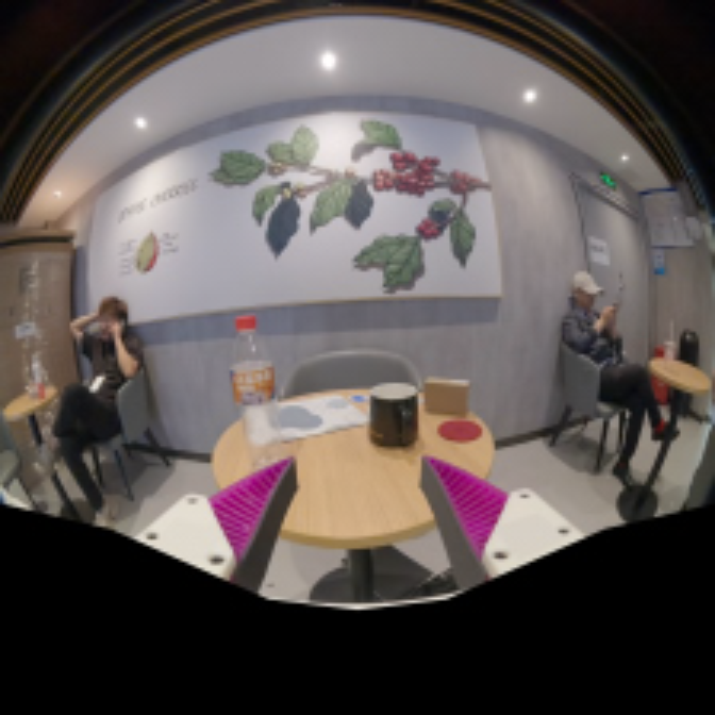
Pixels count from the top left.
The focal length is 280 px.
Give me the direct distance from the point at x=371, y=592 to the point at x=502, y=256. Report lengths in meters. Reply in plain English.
Straight line: 1.84 m.

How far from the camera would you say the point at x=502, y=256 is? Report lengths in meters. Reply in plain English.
The point at x=502, y=256 sits about 1.48 m away.

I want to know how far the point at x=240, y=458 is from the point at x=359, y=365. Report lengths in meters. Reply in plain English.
It's about 1.01 m.

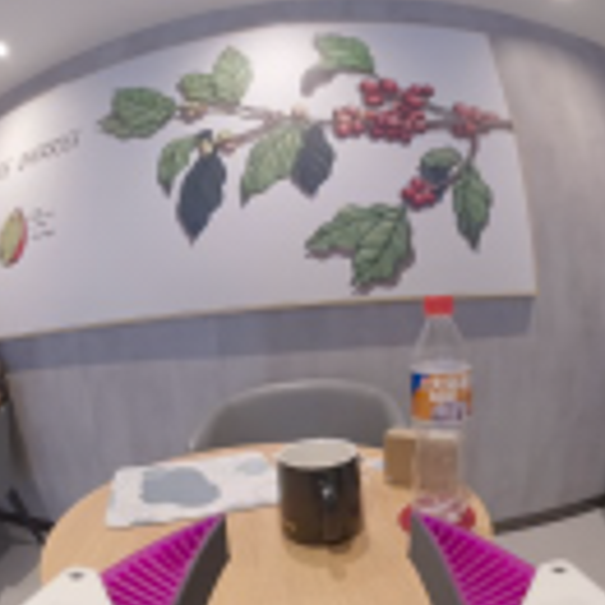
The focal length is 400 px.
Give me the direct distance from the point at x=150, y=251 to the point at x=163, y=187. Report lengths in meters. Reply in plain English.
Straight line: 0.26 m.

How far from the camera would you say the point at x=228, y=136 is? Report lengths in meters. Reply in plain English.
The point at x=228, y=136 sits about 1.44 m away.

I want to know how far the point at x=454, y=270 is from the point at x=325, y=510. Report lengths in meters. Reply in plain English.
It's about 1.22 m.

